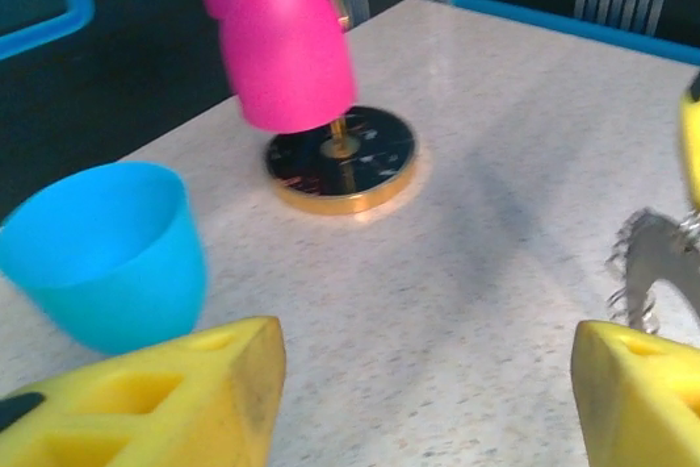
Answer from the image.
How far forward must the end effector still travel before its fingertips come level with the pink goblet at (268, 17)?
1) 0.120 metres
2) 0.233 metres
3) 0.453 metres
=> 2) 0.233 metres
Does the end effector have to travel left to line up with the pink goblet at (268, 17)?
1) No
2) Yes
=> 2) Yes
